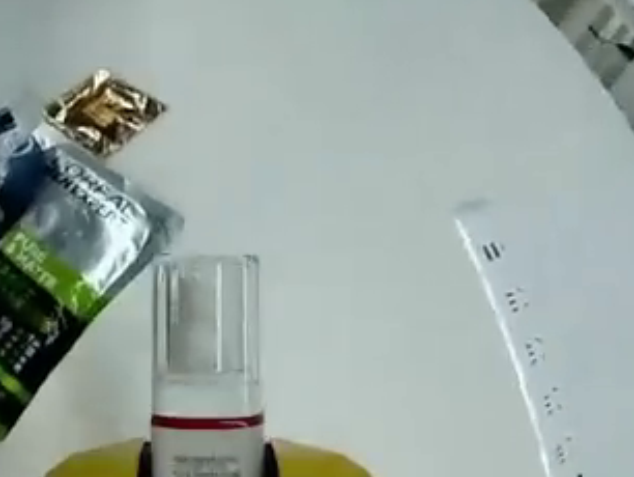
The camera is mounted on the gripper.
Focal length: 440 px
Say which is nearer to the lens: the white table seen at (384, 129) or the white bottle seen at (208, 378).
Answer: Should be the white bottle.
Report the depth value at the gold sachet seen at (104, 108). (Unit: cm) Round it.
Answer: Close to 26 cm.
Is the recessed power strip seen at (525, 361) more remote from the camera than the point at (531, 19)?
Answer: nope
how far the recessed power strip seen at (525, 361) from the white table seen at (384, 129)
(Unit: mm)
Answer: 207 mm or so.
